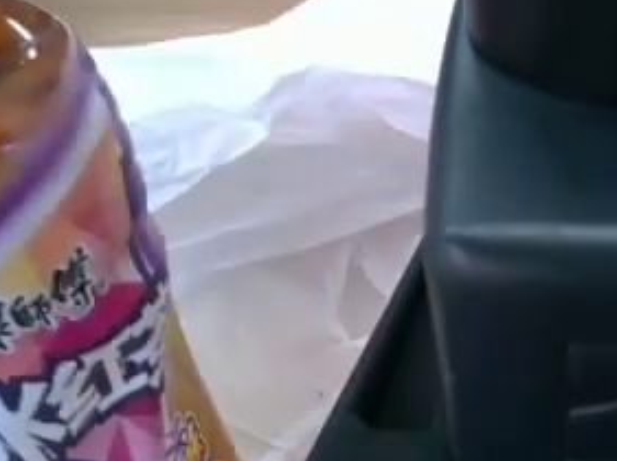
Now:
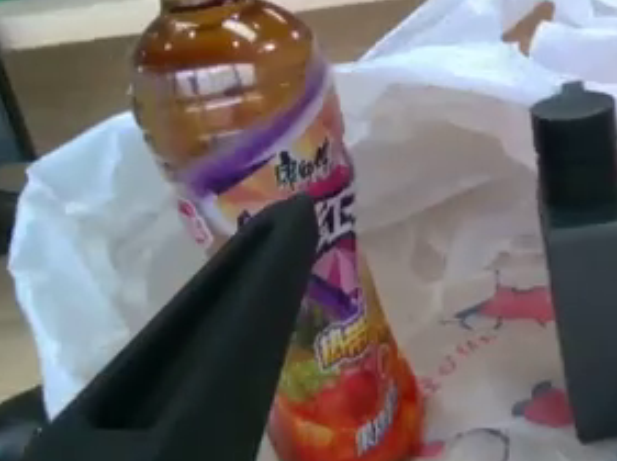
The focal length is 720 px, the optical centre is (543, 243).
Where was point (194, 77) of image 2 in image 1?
out of view
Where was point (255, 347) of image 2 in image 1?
on the gripper
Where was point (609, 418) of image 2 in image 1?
out of view
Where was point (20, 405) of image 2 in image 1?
out of view
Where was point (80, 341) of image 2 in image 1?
out of view
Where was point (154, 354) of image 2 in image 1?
on the gripper
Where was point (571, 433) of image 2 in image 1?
out of view
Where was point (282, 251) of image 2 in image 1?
on the gripper
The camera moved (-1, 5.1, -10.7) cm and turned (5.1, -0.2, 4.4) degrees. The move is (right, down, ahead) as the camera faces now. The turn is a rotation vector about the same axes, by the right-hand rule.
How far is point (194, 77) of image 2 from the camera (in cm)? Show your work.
Match in image 1: out of view, so can't triangulate
Depth by eye ≈ 20.9 cm
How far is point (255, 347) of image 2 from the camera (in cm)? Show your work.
Match in image 1: it moves with the camera, so can't triangulate
Depth by eye ≈ 9.3 cm
